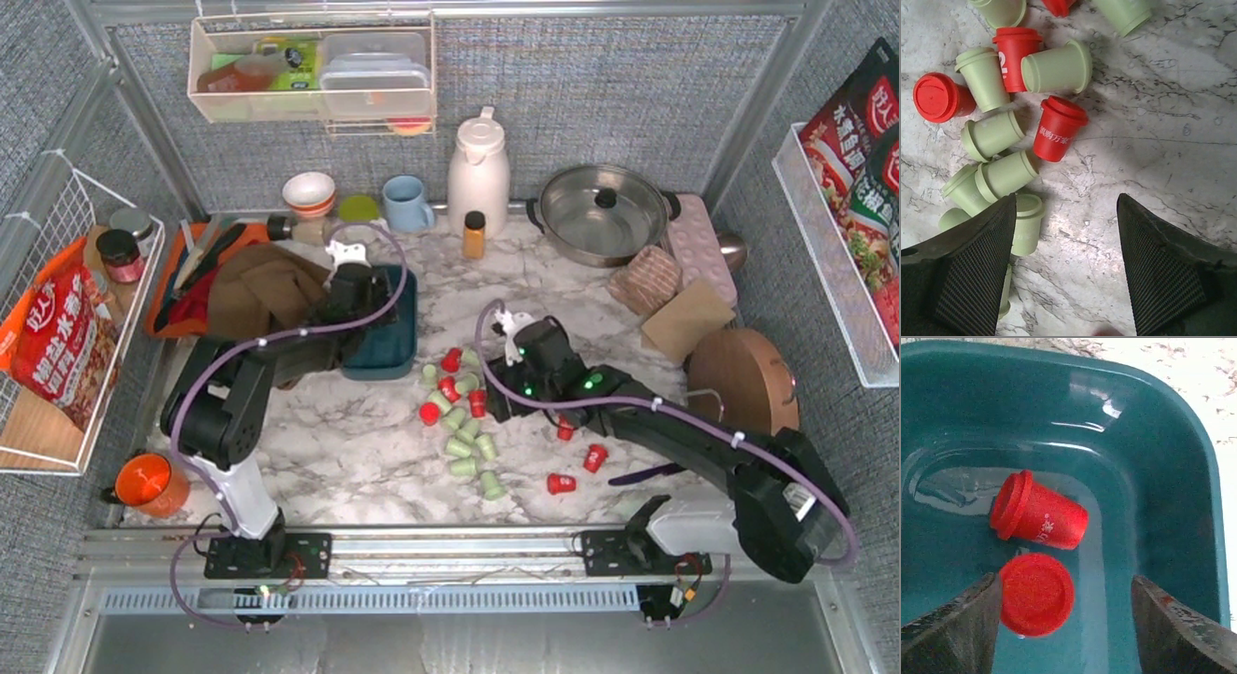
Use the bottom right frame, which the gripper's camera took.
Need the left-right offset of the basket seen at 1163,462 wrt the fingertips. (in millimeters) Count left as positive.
-55
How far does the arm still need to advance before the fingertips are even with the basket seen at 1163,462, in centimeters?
6.8
